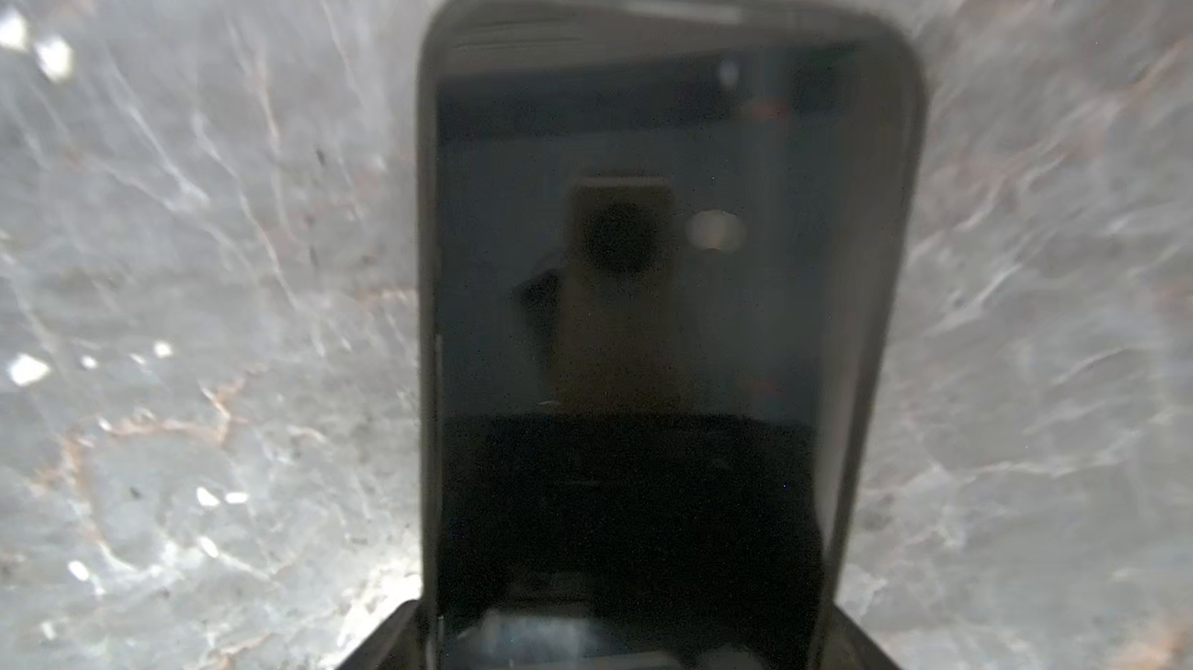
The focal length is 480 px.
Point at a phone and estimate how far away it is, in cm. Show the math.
Location: (700, 468)
Endpoints: (424, 377), (876, 377)
Span in the image = 876 - 424 = 452 px
Physical span ≈ 8.3 cm
Depth = focal length * physical span / span in the image = 480 * 8.3 / 452 = 8.8 cm
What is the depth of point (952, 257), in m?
0.085
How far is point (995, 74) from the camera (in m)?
0.079
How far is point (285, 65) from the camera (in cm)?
7.9
